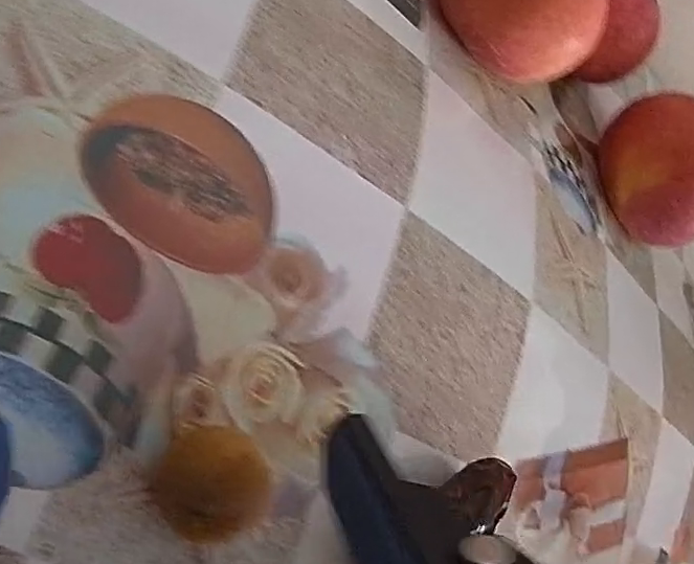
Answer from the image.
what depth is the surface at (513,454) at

21.0 cm

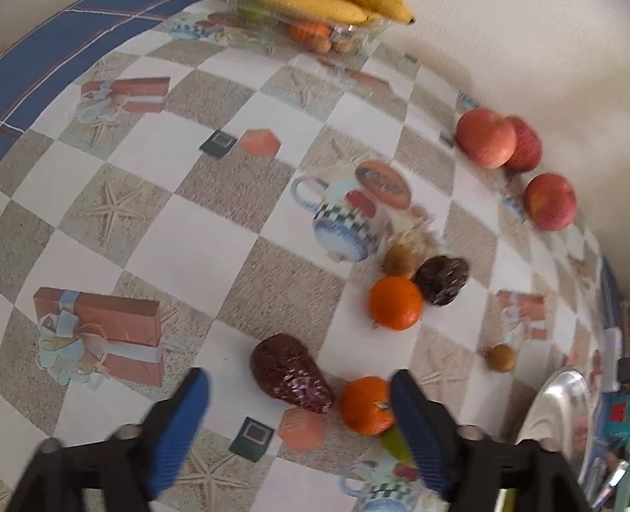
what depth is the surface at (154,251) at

16.4 cm

